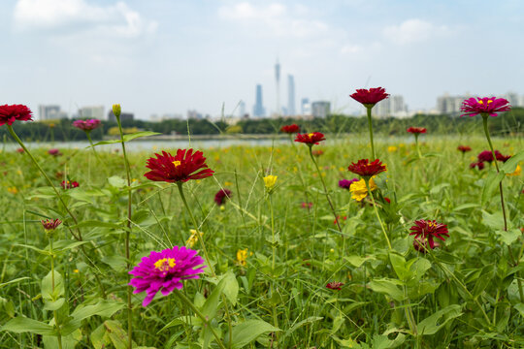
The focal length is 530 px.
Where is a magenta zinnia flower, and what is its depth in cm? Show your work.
Position in the image: (165, 271)
Endpoints: (130, 285), (201, 257)
Size in the image = sqrt((201 - 130)^2 + (285 - 257)^2) = 76 px
True size ≈ 7.7 cm
Depth = focal length * true size / size in the image = 530 * 7.7 / 76 = 53.7 cm
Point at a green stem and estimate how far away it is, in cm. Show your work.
Position in the image: (376, 212)
Endpoints: (365, 178), (390, 249)
Size in the image = sqrt((390 - 365)^2 + (249 - 178)^2) = 75 px
True size ≈ 10.3 cm
Depth = focal length * true size / size in the image = 530 * 10.3 / 75 = 72.8 cm
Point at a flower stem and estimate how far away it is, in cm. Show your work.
Position in the image: (325, 189)
Endpoints: (310, 145), (341, 232)
Size in the image = sqrt((341 - 310)^2 + (232 - 145)^2) = 92 px
True size ≈ 17.0 cm
Depth = focal length * true size / size in the image = 530 * 17.0 / 92 = 97.9 cm
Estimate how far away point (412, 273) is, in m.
0.67
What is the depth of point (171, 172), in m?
0.59
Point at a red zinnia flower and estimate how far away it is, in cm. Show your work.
Position in the image: (178, 167)
Endpoints: (147, 168), (207, 165)
Size in the image = sqrt((207 - 147)^2 + (168 - 165)^2) = 60 px
True size ≈ 6.7 cm
Depth = focal length * true size / size in the image = 530 * 6.7 / 60 = 59.2 cm
